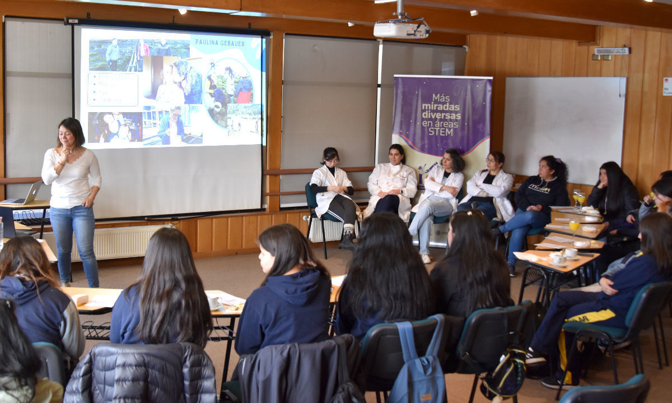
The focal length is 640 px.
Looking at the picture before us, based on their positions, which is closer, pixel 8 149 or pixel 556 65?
pixel 8 149

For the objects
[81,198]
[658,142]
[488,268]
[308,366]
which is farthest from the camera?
[658,142]

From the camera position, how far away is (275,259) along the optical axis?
269cm

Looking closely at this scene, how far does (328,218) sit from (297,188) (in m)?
0.58

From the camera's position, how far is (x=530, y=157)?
741 centimetres

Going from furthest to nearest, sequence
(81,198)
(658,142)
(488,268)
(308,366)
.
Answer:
(658,142)
(81,198)
(488,268)
(308,366)

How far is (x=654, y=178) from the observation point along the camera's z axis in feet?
20.5

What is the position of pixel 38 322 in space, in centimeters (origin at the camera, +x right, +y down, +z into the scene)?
(-121, 49, 261)

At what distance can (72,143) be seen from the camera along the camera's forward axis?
5.02m

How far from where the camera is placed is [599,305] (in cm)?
375

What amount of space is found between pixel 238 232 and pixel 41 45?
104 inches

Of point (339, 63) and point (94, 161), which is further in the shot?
point (339, 63)

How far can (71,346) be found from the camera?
273 cm

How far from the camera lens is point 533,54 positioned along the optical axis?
7375 millimetres

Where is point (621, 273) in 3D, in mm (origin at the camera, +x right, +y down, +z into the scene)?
(1628, 409, 3656)

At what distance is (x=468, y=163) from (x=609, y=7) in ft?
8.14

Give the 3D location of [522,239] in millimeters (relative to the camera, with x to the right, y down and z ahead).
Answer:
(1865, 381, 6418)

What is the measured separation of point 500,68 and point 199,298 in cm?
608

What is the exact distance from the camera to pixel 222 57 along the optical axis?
21.5 ft

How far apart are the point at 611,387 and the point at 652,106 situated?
511 centimetres

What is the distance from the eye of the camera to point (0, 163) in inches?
227

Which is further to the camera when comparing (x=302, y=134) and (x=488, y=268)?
(x=302, y=134)

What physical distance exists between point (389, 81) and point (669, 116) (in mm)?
3012
